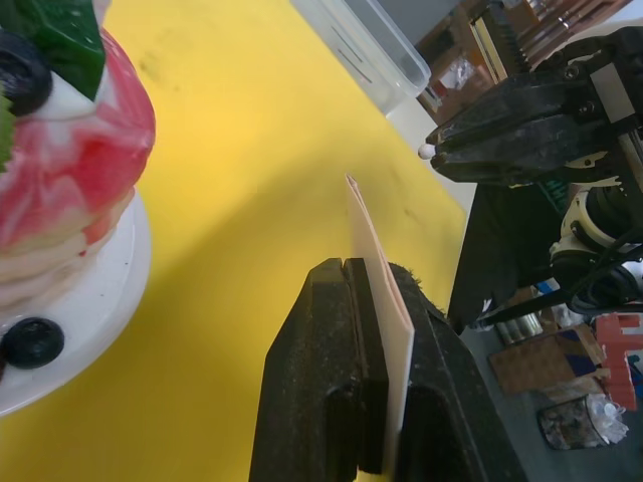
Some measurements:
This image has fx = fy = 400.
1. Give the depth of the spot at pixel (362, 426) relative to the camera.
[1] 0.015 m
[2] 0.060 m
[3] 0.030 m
[2]
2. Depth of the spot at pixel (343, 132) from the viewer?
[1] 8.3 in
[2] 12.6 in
[2]
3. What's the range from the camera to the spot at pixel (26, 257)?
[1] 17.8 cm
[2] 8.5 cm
[2]
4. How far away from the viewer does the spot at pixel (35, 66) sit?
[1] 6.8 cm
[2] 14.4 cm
[1]
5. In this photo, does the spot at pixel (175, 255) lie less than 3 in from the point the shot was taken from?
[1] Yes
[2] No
[2]
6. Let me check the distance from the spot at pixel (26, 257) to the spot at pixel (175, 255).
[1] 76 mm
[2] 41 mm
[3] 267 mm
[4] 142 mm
[1]
